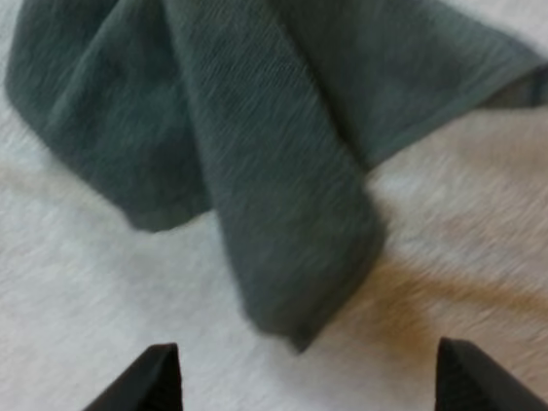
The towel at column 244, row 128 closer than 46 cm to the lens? Yes
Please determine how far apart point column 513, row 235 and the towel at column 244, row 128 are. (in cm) 13.9 cm
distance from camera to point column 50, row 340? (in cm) 33.2 cm
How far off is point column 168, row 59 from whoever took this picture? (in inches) 12.3 in
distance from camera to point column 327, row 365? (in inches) 11.9 in
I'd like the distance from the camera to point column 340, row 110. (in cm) 28.3 cm
